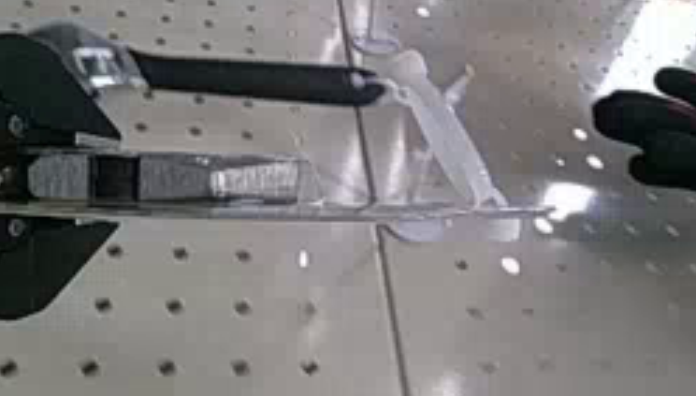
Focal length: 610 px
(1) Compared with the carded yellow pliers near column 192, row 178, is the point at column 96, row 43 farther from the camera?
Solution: yes
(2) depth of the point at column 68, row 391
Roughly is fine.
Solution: 23 cm
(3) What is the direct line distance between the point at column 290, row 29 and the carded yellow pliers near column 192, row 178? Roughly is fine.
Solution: 34 cm
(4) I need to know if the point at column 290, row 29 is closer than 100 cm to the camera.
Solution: yes
